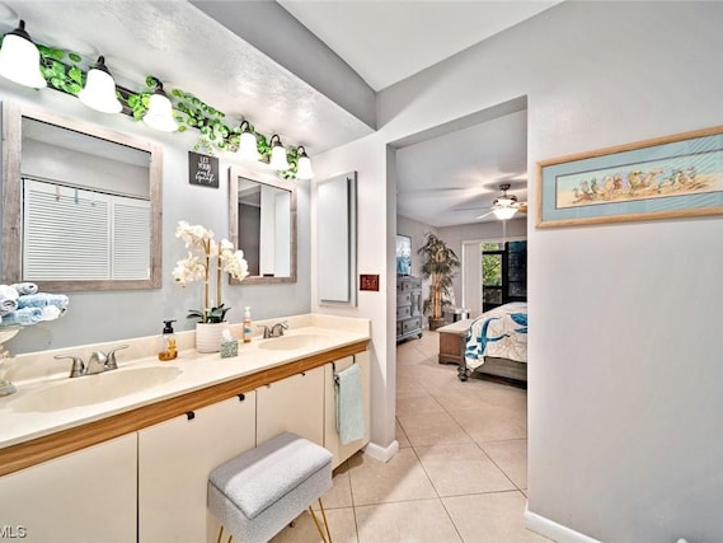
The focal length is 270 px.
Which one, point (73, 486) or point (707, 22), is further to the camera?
point (707, 22)

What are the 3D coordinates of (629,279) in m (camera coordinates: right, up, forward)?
(1.14, -0.03, 1.24)

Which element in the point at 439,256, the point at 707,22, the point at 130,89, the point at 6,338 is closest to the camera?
the point at 6,338

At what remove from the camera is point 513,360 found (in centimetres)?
313

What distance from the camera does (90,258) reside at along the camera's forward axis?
1.25 m

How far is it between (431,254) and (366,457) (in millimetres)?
4745

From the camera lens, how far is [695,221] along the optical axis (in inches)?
44.6

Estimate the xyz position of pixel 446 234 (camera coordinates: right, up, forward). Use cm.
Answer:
(209, 93, 702)

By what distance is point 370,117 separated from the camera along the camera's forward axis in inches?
76.8

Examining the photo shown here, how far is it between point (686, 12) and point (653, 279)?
3.42 feet

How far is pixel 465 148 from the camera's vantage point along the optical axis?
279cm

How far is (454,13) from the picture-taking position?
1426mm

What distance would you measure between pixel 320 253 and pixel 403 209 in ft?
11.0

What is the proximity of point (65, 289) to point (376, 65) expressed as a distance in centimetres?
209

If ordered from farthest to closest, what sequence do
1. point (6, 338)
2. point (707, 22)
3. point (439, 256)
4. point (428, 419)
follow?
point (439, 256), point (428, 419), point (707, 22), point (6, 338)

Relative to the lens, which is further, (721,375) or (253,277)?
(253,277)

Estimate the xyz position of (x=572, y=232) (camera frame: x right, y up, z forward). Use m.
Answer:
(0.99, 0.19, 1.35)

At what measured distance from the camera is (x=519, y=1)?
1.37 metres

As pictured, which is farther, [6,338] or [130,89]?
[130,89]

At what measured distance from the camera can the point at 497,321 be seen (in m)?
3.25

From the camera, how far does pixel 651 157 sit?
1193 mm

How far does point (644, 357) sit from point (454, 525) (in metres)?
1.20

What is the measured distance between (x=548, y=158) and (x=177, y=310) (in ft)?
7.04
